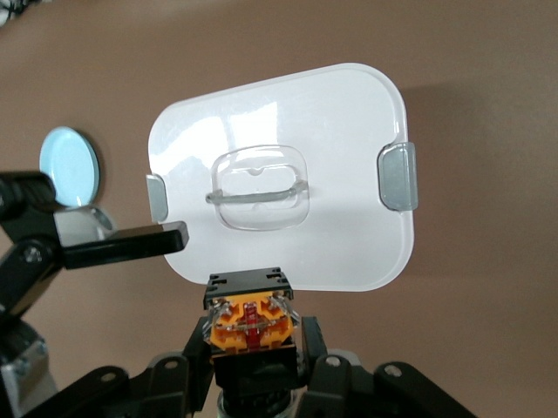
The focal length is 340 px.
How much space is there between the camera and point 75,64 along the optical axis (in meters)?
0.702

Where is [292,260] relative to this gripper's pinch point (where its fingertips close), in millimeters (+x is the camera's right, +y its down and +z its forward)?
(24, -2, 224)

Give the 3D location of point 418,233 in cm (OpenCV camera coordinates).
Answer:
(19.1, 3.3, 46.7)

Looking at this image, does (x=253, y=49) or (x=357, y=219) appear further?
(x=253, y=49)

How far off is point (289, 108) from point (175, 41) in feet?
1.164

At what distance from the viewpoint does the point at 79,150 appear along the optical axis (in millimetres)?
718

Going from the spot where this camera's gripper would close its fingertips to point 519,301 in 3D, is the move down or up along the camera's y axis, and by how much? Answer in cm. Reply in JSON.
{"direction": "down", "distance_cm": 5.7}

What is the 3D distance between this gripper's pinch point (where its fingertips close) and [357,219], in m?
0.210

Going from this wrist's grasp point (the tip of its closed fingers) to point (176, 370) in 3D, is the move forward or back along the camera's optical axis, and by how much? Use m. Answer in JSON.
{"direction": "back", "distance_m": 0.052}

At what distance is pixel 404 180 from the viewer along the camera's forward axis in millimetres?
319

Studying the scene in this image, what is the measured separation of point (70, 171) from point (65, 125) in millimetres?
102

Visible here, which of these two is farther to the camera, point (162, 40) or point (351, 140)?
point (162, 40)

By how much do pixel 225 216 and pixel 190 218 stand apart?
0.053 metres

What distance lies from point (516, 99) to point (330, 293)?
360mm

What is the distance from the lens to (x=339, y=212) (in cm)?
35.4

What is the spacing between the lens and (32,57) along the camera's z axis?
0.755 metres

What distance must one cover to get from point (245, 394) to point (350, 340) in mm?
450

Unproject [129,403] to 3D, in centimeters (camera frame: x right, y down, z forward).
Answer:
(-4.7, 6.0, 10.3)

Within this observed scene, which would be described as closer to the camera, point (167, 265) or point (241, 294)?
point (241, 294)

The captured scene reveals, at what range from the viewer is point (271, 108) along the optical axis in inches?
14.57

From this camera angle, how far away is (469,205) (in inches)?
17.18

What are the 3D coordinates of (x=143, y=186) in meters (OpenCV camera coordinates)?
(-0.273, -0.047, 0.666)

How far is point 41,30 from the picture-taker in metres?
0.731

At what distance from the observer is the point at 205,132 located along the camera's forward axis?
16.14 inches

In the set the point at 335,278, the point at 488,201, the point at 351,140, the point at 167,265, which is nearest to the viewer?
the point at 351,140

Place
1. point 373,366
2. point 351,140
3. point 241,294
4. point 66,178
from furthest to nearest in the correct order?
point 66,178, point 373,366, point 351,140, point 241,294

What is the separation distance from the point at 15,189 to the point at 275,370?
0.730 feet
